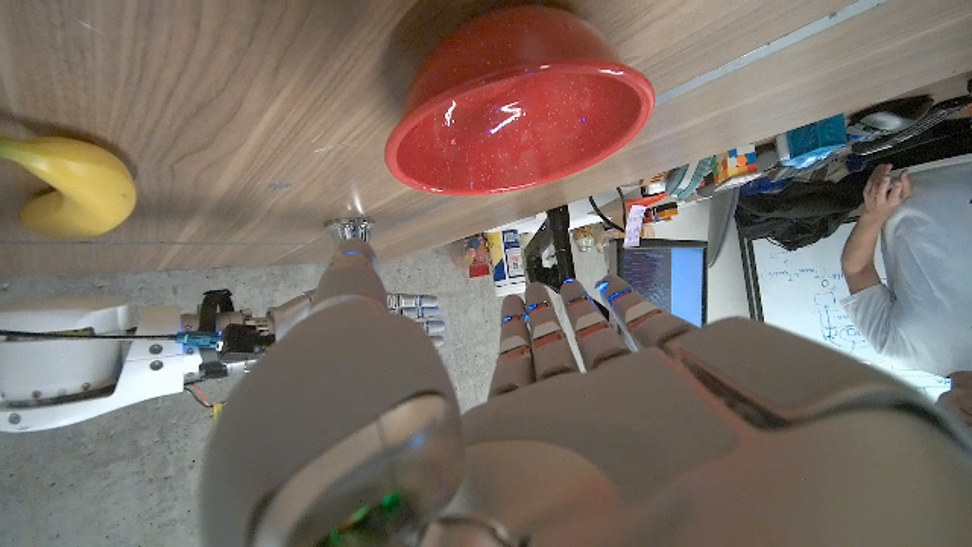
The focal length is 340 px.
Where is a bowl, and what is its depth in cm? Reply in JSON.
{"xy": [527, 105], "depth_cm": 25.2}
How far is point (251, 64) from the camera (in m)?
0.184
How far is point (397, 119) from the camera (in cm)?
26.1
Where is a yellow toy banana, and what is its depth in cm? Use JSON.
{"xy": [88, 204], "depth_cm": 23.4}
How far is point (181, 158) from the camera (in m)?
0.266
